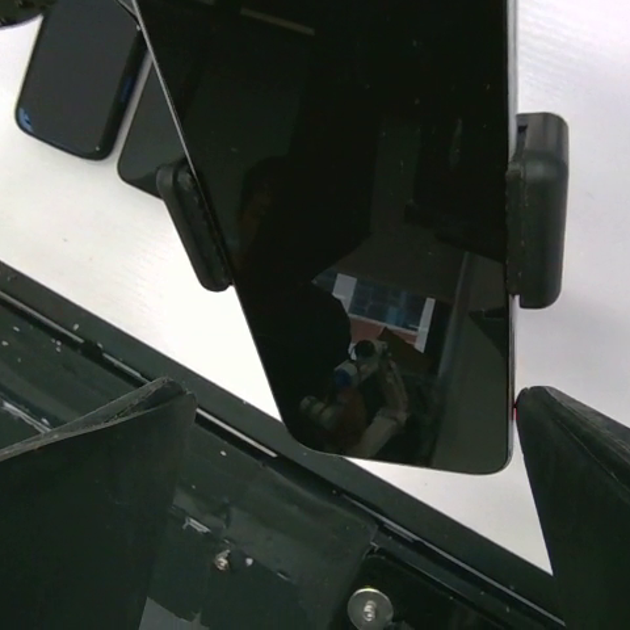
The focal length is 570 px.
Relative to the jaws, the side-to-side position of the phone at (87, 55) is 18 centimetres left.
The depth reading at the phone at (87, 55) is 37 centimetres.
